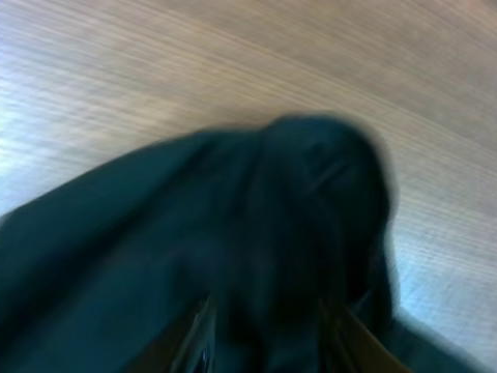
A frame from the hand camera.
Q: distance left right from fingers to the dark cloth at column 239, row 216? Use cm.
A: Left 1.2 centimetres.
Q: What's the distance to the dark cloth at column 239, row 216 from the camera position? Use cm.
A: 14.5 centimetres.
